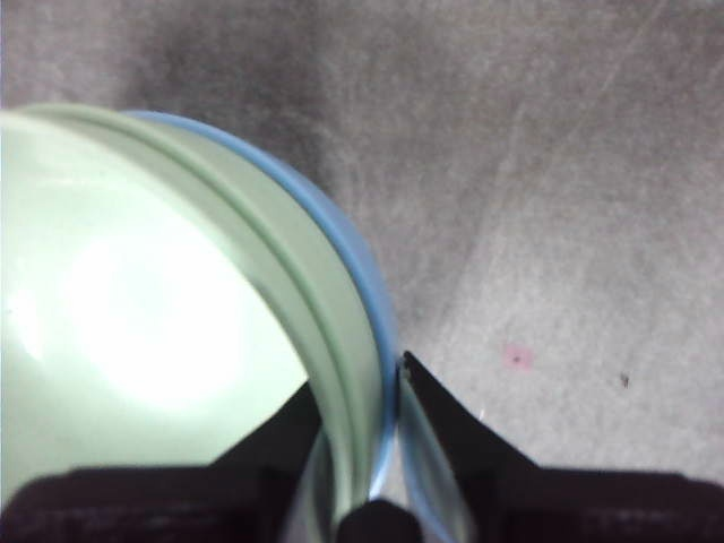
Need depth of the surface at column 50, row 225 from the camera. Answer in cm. approximately 14.1 centimeters
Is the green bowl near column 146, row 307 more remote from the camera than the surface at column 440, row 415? yep
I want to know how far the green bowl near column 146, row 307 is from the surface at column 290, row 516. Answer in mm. approximately 102 millimeters
